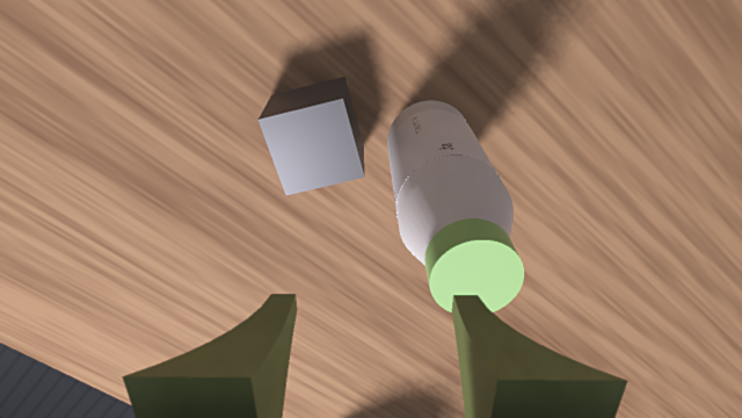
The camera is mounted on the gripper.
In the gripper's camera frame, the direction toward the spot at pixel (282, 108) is up.
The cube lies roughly 110 mm from the fingertips.
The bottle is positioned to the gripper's right.
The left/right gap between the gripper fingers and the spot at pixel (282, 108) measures 42 mm left.
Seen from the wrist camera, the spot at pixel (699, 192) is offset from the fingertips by 186 mm right.
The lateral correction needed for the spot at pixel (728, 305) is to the right.
